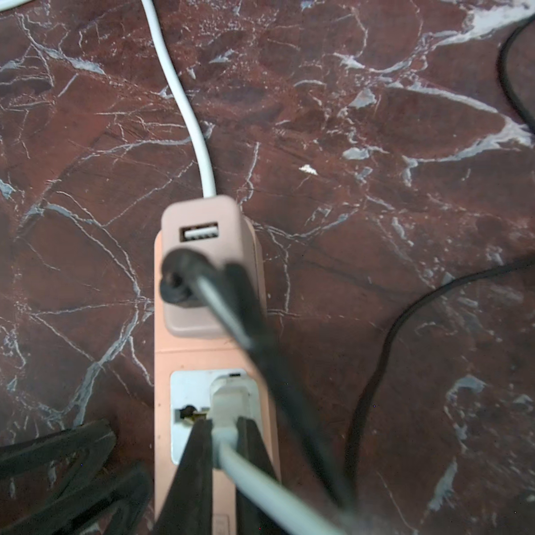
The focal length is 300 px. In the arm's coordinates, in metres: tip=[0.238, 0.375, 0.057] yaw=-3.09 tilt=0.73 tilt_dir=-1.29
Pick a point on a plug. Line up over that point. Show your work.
Plug: pixel (205, 225)
Spot straight below the gripper: (225, 435)
Gap right in the picture ≈ -0.009 m
Gap up in the picture ≈ 0.068 m
Picture right, in the arm's axes = (cos(yaw), sin(yaw)) = (cos(-3.09), sin(-3.09)) = (-0.999, -0.052)
Picture up, in the arm's axes = (-sin(yaw), cos(yaw)) = (0.052, -0.999)
Move = gap right × picture right + gap up × picture up = -0.009 × (-0.999, -0.052) + 0.068 × (0.052, -0.999) = (0.013, -0.067) m
New position = tip + move = (0.238, 0.375) + (0.013, -0.067) = (0.251, 0.308) m
Length of the move = √(0.013² + (-0.067)²) = 0.068 m
Lined up before the move (within 0.02 m)? 0.068 ≥ 0.02, so no
